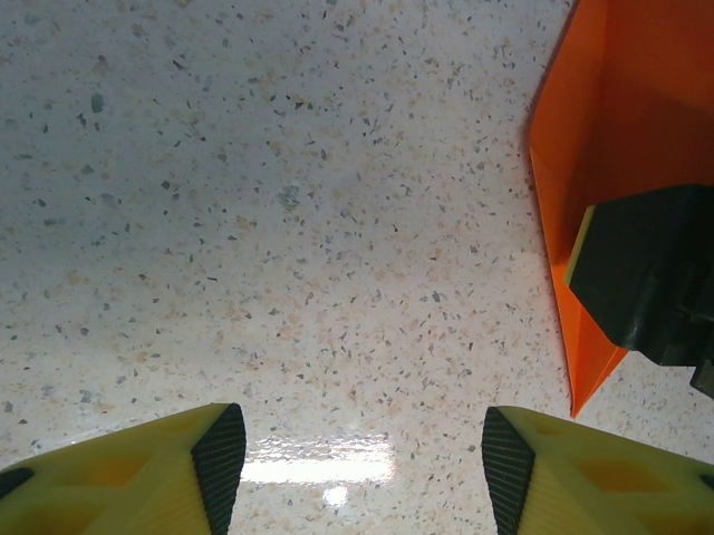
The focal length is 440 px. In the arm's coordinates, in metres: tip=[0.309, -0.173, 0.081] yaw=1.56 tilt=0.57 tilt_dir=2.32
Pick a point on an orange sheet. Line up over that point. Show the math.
Orange sheet: at (623, 119)
Spot straight below the gripper: (281, 345)
Gap right in the image ≈ 0.153 m
Gap up in the image ≈ 0.091 m
Image right, in the arm's axes = (cos(yaw), sin(yaw)) = (cos(1.56), sin(1.56)) = (0.011, 1.000)
Image up, in the arm's axes = (-sin(yaw), cos(yaw)) = (-1.000, 0.011)
Move = gap right * image right + gap up * image up = 0.153 * (0.011, 1.000) + 0.091 * (-1.000, 0.011) = (-0.089, 0.154) m
New position = tip + move = (0.309, -0.173) + (-0.089, 0.154) = (0.220, -0.019) m
Distance to move = sqrt((-0.089)^2 + 0.154^2) = 0.178 m
Already lined up (within 0.02 m)? 0.178 >= 0.02, so no
